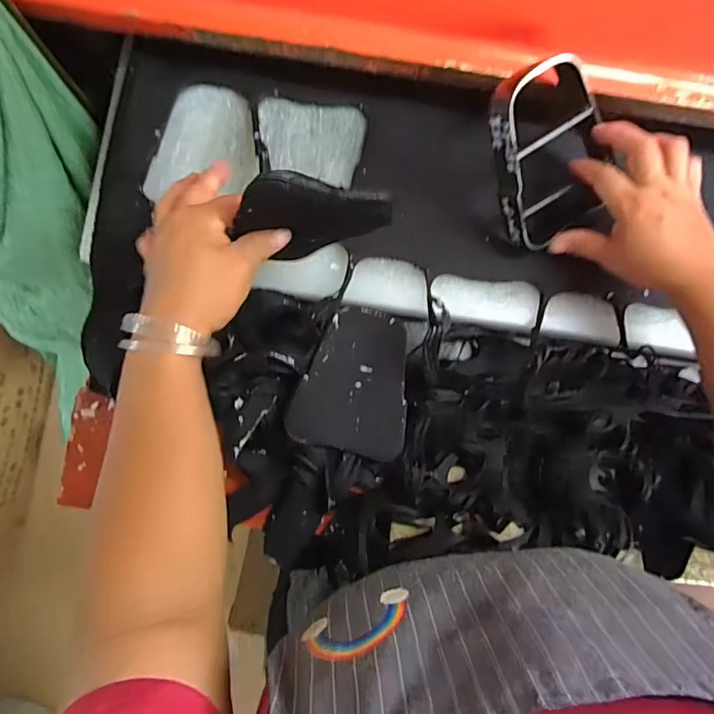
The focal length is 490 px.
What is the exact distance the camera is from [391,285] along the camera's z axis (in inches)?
18.81

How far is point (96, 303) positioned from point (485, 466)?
39.5cm

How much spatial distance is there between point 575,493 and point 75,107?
59.3 centimetres

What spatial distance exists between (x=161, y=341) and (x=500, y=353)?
328 millimetres

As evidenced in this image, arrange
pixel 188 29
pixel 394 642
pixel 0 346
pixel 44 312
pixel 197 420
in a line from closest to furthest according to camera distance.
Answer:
1. pixel 394 642
2. pixel 197 420
3. pixel 188 29
4. pixel 44 312
5. pixel 0 346

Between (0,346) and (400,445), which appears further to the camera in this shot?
(0,346)

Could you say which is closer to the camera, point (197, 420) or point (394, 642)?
point (394, 642)

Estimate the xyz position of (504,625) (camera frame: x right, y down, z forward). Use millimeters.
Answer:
(75, 136, 250)

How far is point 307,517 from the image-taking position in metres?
0.453

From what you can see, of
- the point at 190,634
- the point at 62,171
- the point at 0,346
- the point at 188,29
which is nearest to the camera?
the point at 190,634

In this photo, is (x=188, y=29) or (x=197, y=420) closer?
(x=197, y=420)

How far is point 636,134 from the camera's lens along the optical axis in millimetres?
398

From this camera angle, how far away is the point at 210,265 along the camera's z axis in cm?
32.4

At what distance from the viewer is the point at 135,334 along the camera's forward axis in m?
0.319

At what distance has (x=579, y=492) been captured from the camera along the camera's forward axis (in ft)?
1.353

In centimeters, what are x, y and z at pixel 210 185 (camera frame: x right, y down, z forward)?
(-11.1, -13.0, 37.3)

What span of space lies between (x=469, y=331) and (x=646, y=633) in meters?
0.308

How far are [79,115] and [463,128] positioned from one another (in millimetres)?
381

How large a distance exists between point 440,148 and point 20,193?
41.3 centimetres

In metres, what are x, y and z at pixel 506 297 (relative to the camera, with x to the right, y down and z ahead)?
(0.147, -0.058, 0.484)

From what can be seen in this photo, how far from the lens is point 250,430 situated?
0.448 meters

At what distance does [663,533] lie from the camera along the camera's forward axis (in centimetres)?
45.3

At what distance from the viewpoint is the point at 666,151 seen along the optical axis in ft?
1.304
